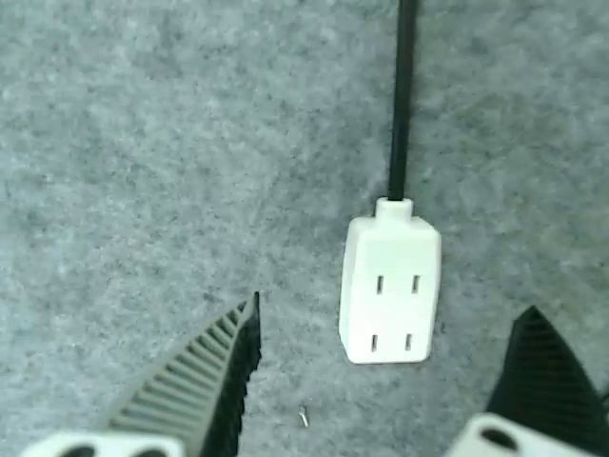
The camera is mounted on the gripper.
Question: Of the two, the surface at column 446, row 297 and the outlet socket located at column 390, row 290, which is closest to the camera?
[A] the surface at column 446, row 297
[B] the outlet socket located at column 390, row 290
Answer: B

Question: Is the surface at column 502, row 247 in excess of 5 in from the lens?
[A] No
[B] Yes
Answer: B

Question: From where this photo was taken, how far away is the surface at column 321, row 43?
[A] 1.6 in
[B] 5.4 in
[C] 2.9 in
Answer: B

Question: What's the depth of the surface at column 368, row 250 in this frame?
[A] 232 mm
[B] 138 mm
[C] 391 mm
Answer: B

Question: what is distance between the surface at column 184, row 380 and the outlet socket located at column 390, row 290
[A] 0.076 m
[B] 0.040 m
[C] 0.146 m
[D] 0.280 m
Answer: A

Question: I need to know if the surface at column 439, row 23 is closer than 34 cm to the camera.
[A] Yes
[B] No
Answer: A

